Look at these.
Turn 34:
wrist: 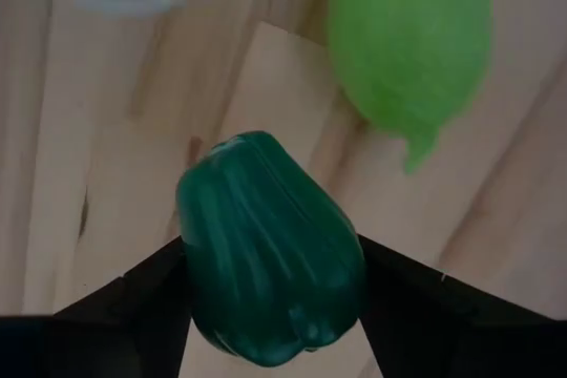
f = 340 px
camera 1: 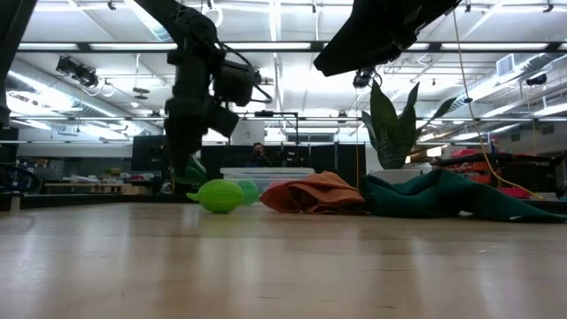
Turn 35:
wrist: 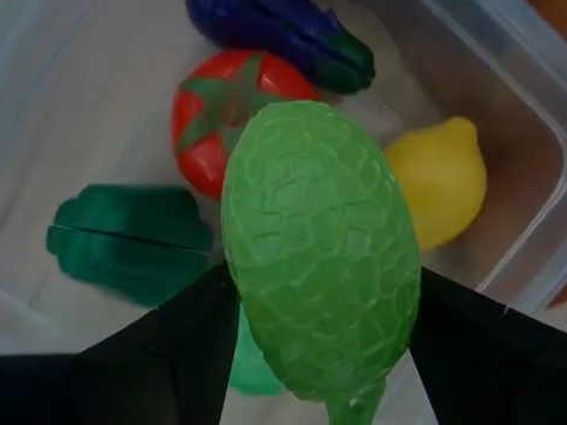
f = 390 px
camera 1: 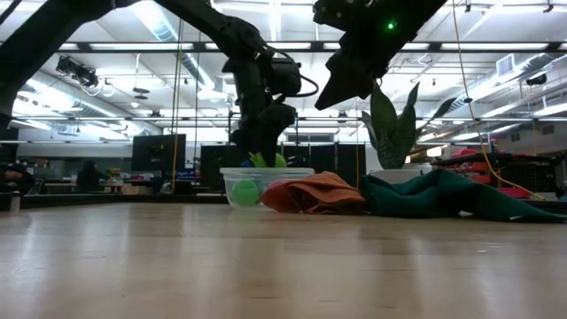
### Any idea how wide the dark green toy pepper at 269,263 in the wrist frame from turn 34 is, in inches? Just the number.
1.5

